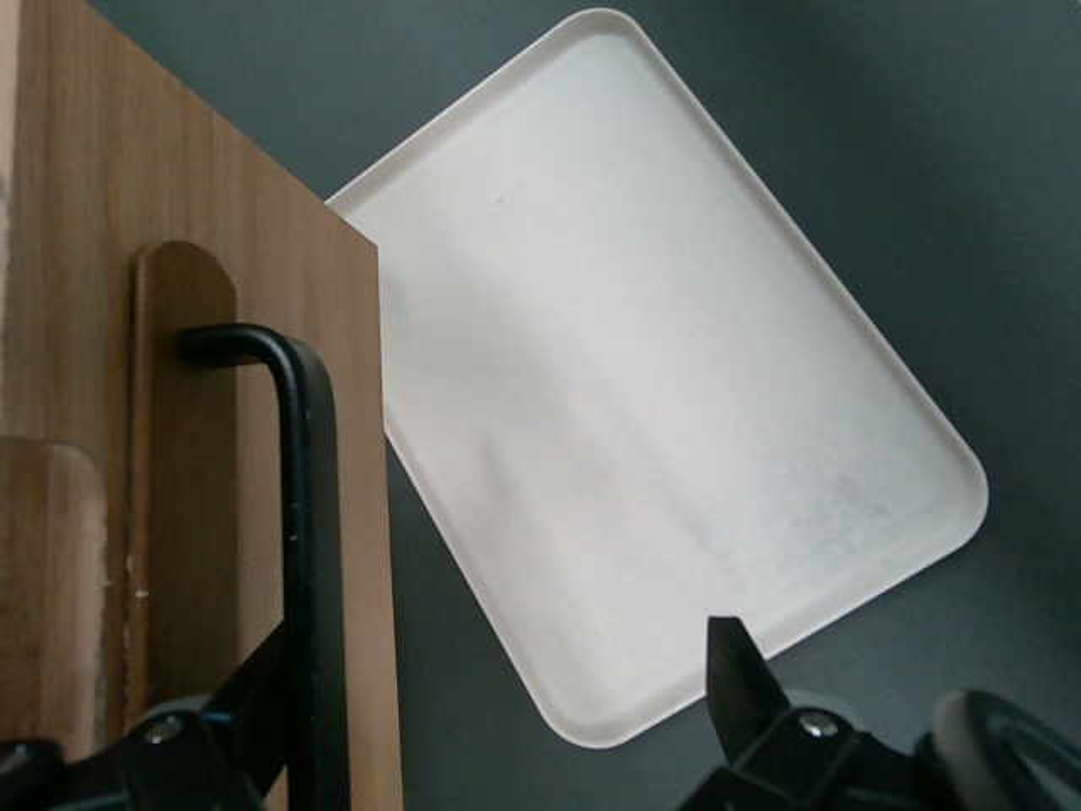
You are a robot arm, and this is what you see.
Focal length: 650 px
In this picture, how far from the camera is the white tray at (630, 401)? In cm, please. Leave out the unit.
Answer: 38.6
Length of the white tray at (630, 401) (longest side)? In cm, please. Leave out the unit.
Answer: 38.8
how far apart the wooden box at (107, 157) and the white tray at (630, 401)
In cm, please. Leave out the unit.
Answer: 28.8
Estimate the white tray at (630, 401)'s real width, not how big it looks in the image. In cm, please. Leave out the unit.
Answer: 27.4
